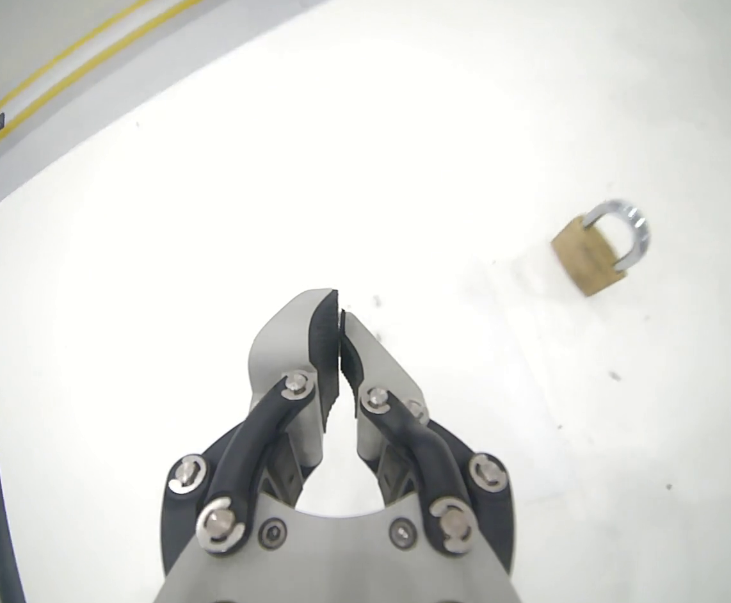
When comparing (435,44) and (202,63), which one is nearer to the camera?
(435,44)

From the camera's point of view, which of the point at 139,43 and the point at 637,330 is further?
the point at 139,43

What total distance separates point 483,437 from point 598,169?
0.707ft

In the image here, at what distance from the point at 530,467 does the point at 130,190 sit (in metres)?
0.406

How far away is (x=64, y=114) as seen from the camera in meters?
1.276

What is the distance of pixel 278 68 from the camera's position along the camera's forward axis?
1.004ft

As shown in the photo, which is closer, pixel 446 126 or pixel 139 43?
pixel 446 126

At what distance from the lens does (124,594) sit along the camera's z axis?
18.0cm

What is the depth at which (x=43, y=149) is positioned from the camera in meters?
1.244

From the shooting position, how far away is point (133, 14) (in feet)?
4.510

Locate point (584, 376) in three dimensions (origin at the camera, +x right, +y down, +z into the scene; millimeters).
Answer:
(139, 47, 194)

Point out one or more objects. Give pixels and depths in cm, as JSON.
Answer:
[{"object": "white tabletop", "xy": [217, 201], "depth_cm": 26.8}, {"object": "lock", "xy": [591, 252], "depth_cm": 18.7}]

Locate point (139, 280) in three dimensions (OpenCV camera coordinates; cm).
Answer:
(-19.8, -1.9, 25.4)

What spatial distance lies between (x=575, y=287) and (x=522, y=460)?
0.391ft

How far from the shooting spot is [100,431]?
0.218 meters

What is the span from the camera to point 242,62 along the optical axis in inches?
12.46

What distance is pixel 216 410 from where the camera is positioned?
0.213 m

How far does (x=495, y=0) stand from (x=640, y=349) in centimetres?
34.4
